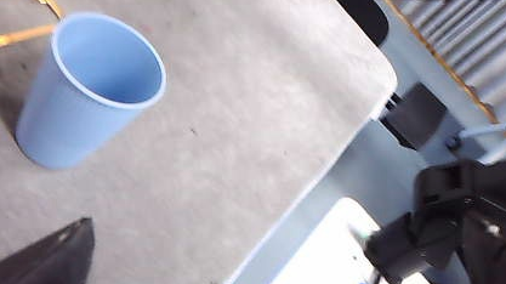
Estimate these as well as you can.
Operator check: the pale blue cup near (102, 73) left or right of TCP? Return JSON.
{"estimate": "left"}
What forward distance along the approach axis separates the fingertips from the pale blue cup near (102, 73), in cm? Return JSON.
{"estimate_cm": 28.9}
